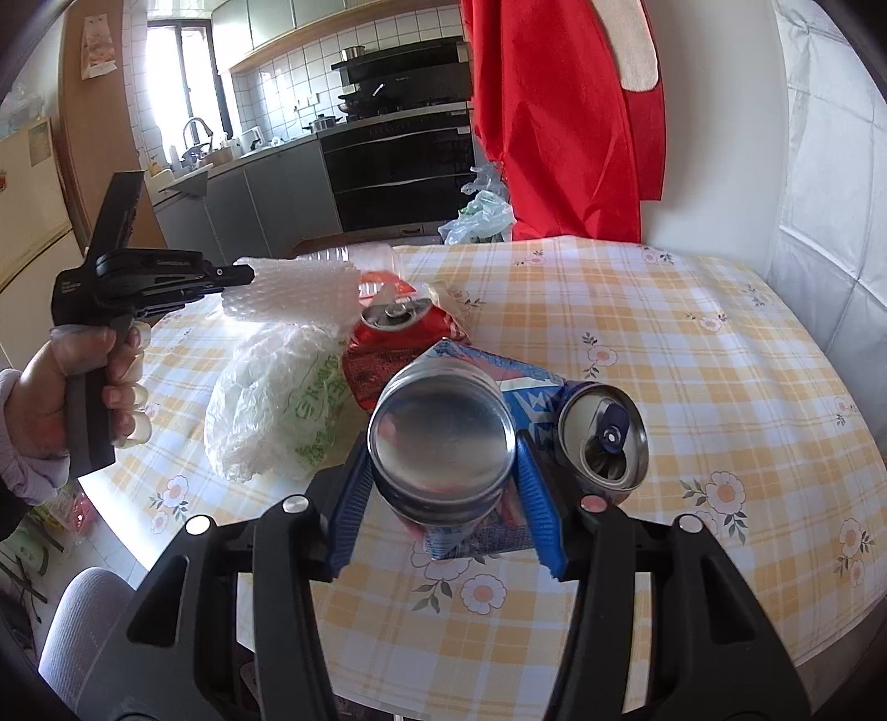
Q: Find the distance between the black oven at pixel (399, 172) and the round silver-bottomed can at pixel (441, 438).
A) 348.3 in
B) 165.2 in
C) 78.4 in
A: C
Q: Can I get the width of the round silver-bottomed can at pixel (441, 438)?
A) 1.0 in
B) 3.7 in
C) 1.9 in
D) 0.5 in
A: C
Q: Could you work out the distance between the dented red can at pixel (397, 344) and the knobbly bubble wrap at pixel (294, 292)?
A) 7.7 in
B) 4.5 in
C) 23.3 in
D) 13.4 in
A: B
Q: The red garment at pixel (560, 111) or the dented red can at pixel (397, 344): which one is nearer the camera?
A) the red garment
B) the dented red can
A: B
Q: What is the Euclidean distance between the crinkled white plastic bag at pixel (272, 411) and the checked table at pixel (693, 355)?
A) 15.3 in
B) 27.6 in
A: A
